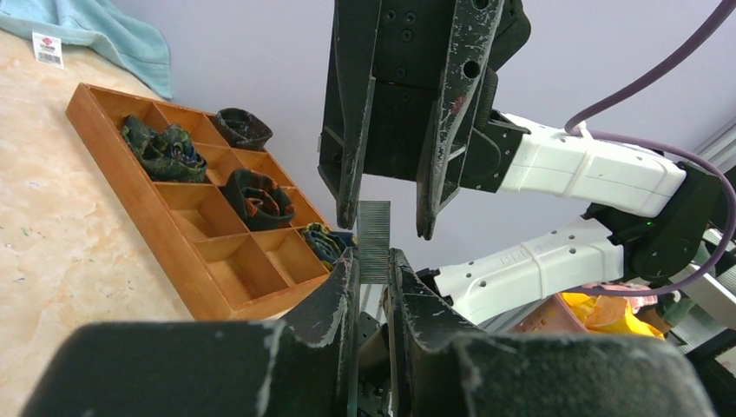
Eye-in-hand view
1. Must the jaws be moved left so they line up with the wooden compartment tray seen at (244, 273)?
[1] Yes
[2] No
[1] Yes
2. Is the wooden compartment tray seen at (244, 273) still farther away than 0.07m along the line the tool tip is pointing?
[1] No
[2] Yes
[2] Yes
